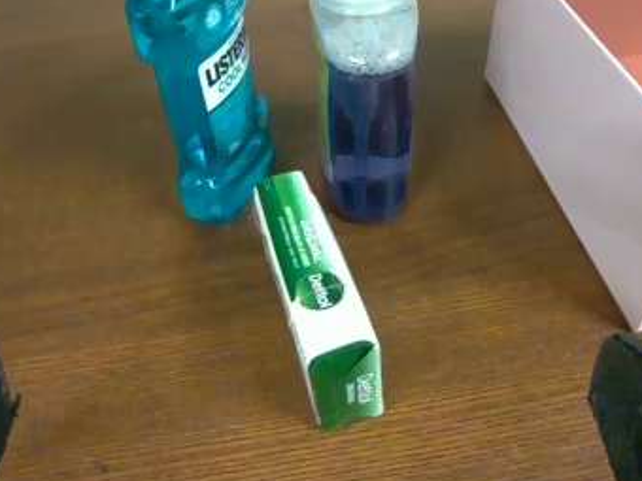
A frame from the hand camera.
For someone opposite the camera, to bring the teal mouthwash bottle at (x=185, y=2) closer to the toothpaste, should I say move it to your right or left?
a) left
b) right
a
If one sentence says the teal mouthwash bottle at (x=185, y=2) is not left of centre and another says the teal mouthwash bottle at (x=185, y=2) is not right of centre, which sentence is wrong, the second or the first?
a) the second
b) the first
b
